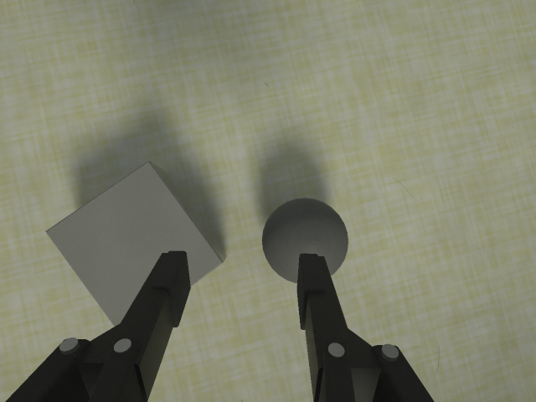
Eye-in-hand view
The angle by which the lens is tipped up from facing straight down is 6 deg.
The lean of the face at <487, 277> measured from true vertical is 90 deg.
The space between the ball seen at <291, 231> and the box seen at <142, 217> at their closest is 2.6cm.
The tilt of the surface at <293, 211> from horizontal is 50 deg.
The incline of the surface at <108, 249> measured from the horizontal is 0 deg.
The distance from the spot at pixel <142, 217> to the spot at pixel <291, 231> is 9.0cm.
